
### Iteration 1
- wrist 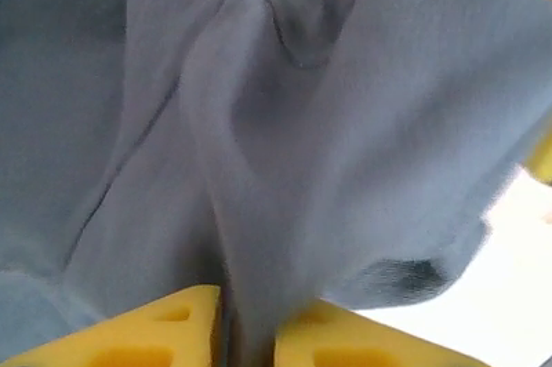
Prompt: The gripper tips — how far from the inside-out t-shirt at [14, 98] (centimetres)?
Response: 18.4 centimetres.


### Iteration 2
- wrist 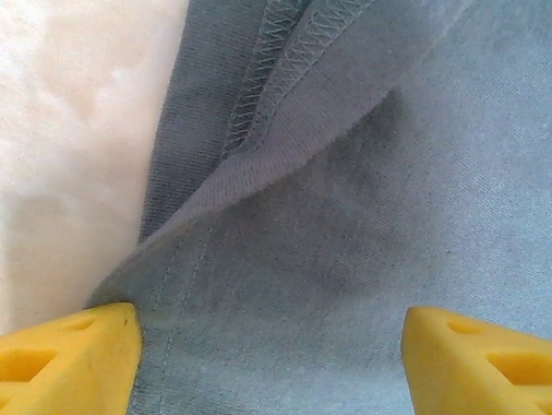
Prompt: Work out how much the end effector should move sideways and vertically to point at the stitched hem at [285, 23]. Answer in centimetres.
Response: 0.3 centimetres right, 6.0 centimetres up.

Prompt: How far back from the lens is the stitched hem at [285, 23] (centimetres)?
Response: 9.0 centimetres.


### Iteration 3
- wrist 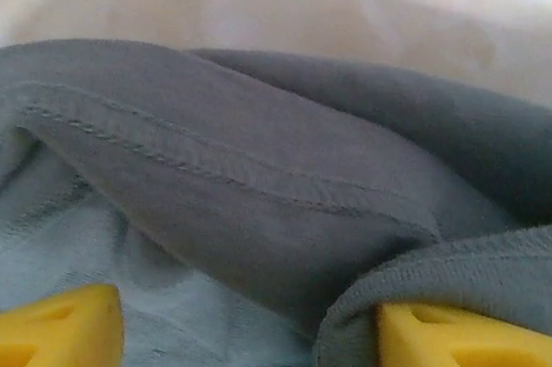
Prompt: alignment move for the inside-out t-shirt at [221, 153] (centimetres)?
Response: 0.4 centimetres left, 2.7 centimetres up.

